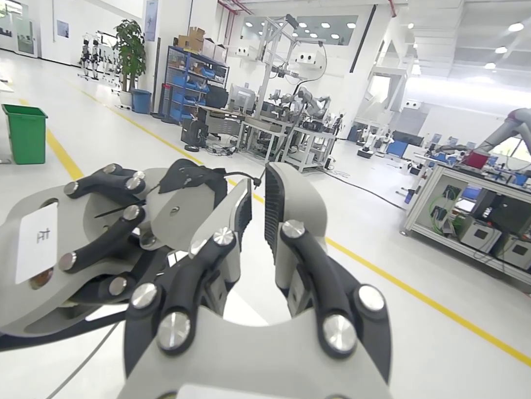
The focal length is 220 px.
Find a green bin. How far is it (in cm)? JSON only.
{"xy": [26, 134], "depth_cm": 183.3}
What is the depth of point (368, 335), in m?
0.061
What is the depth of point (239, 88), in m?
4.219
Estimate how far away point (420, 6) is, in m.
4.407
